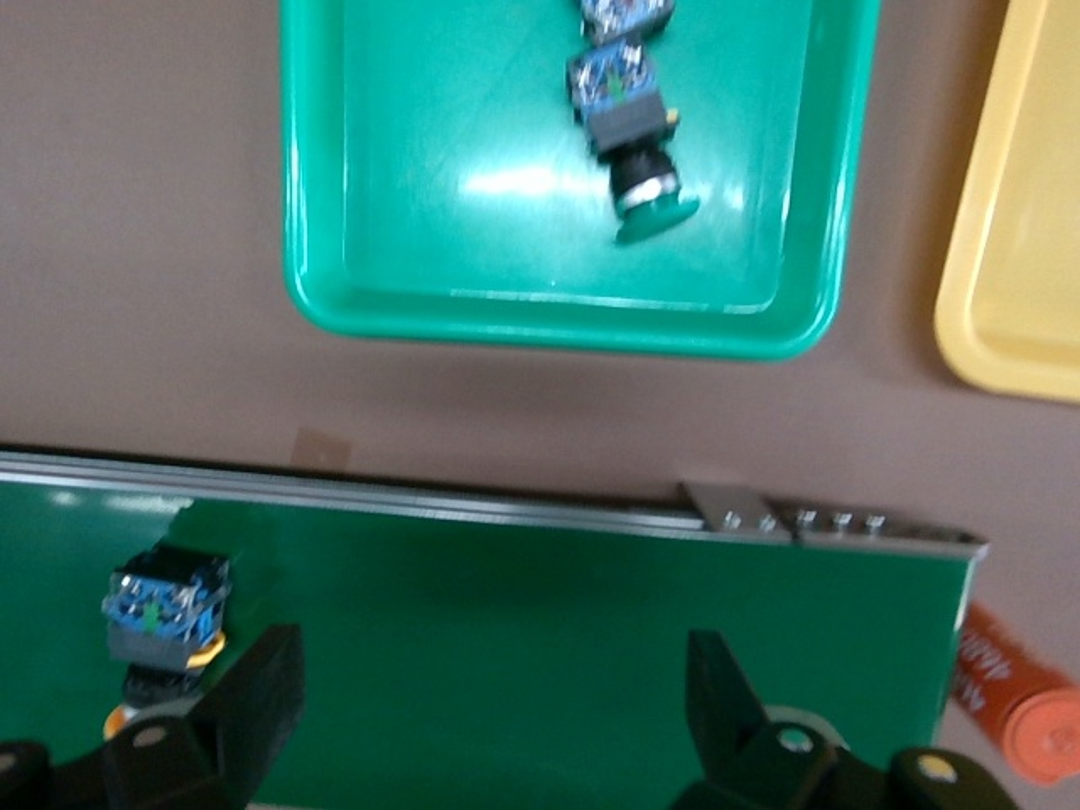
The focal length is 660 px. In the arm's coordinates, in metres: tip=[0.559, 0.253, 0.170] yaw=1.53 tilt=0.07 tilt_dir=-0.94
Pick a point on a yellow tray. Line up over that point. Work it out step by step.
Yellow tray: pixel (1013, 221)
Spot straight below the gripper: (529, 510)
Error right in the image ≈ 0.223 m
Error up in the image ≈ 0.119 m
Image right, in the arm's axes = (cos(yaw), sin(yaw)) = (cos(1.53), sin(1.53)) = (0.041, 0.999)
Image up, in the arm's axes = (-sin(yaw), cos(yaw)) = (-0.999, 0.041)
Move = error right × image right + error up × image up = 0.223 × (0.041, 0.999) + 0.119 × (-0.999, 0.041) = (-0.110, 0.228) m
Goal = tip + move = (0.559, 0.253) + (-0.110, 0.228) = (0.449, 0.481) m
Length of the move = √((-0.110)² + 0.228²) = 0.253 m
Lined up before the move (within 0.02 m)? 0.253 ≥ 0.02, so no
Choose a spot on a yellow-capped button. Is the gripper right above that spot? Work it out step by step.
Yellow-capped button: pixel (166, 616)
Spot straight below the gripper: (529, 510)
Error right in the image ≈ -0.144 m
Error up in the image ≈ -0.036 m
Image right, in the arm's axes = (cos(yaw), sin(yaw)) = (cos(1.53), sin(1.53)) = (0.041, 0.999)
Image up, in the arm's axes = (-sin(yaw), cos(yaw)) = (-0.999, 0.041)
Move = error right × image right + error up × image up = -0.144 × (0.041, 0.999) + (-0.036) × (-0.999, 0.041) = (0.030, -0.145) m
Goal = tip + move = (0.559, 0.253) + (0.030, -0.145) = (0.589, 0.108) m
Length of the move = √(0.030² + (-0.145)²) = 0.148 m
Lined up (within 0.02 m)? 0.148 ≥ 0.02, so no
